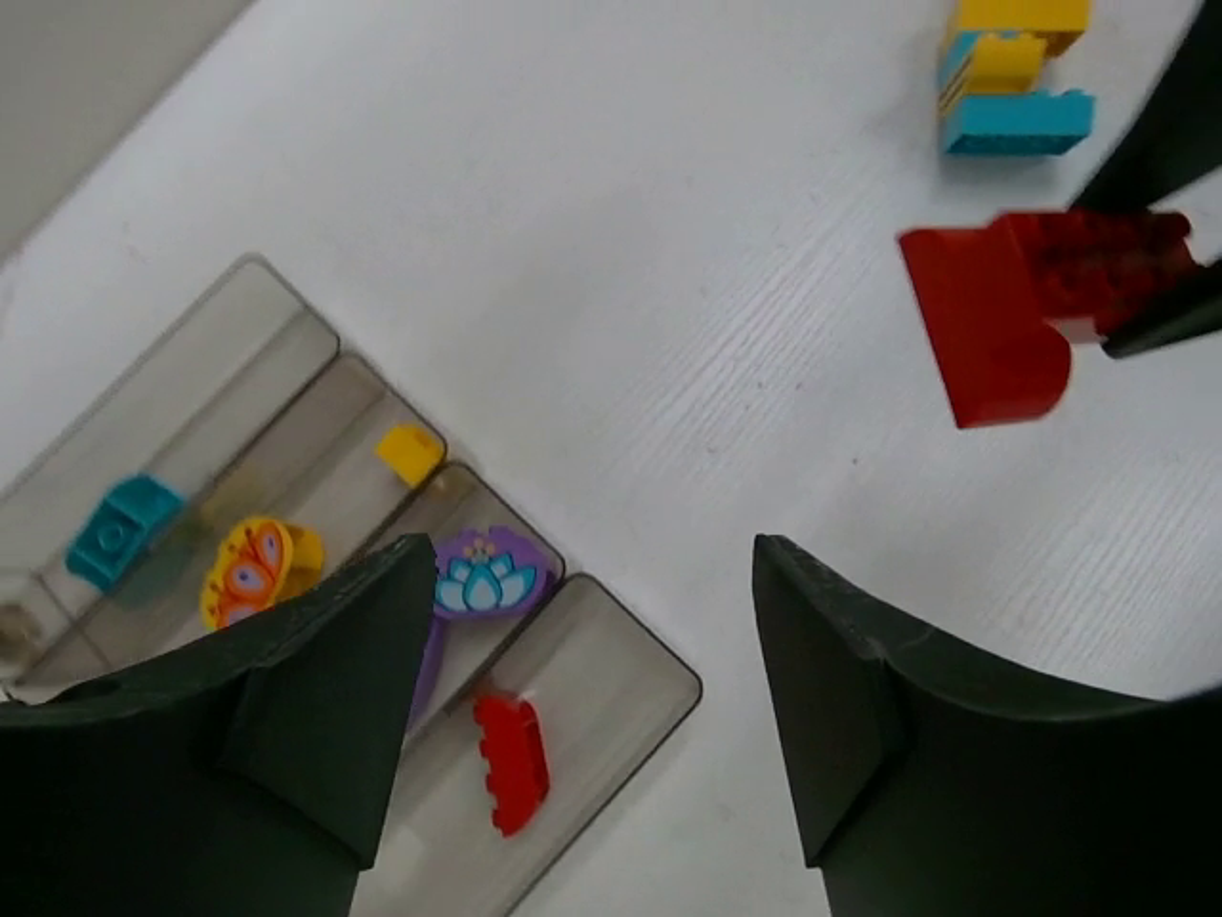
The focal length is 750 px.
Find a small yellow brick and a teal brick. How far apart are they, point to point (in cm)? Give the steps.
Small yellow brick: pixel (409, 453), depth ~ 37.2 cm
Teal brick: pixel (125, 532), depth ~ 38.0 cm
Difference across the image ~ 15.5 cm
Depth difference = 38.0 - 37.2 = 0.8 cm
Total distance = sqrt(difference across the image**2 + depth difference**2) = sqrt(15.5**2 + 0.8**2) = 15.5 cm
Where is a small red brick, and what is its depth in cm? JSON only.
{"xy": [510, 761], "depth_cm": 34.2}
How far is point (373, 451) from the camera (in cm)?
41.3
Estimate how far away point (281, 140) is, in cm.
46.0
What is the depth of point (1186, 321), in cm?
17.8
